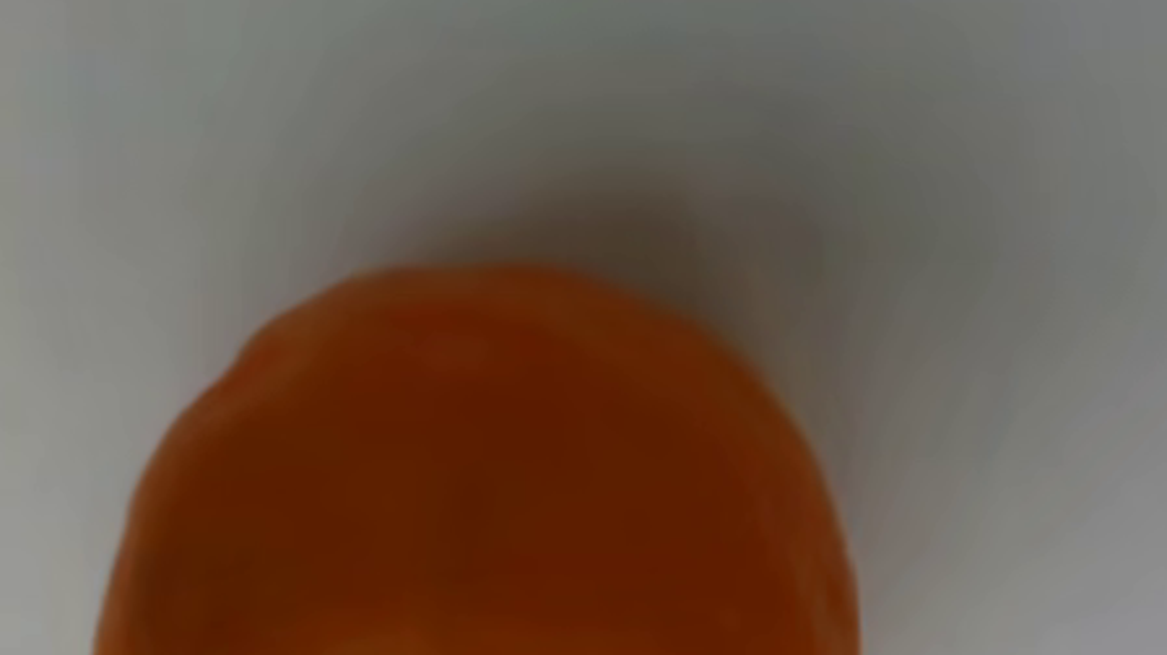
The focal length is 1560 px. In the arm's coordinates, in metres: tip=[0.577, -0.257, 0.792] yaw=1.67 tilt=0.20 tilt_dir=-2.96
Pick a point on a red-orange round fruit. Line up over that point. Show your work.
Red-orange round fruit: at (487, 536)
Where the gripper would land: (573, 520)
Offset right in the picture: about -0.007 m
Offset up in the picture: about -0.001 m
Picture right, in the arm's axes = (cos(yaw), sin(yaw)) = (cos(1.67), sin(1.67)) = (-0.099, 0.995)
Picture up, in the arm's axes = (-sin(yaw), cos(yaw)) = (-0.995, -0.099)
Move = offset right * picture right + offset up * picture up = -0.007 * (-0.099, 0.995) + (-0.001) * (-0.995, -0.099) = (0.002, -0.007) m
Target = tip + move = (0.577, -0.257) + (0.002, -0.007) = (0.579, -0.264) m
Length of the move = sqrt(0.002^2 + (-0.007)^2) = 0.007 m
Already lined up (within 0.02 m)? 0.007 < 0.02, so yes
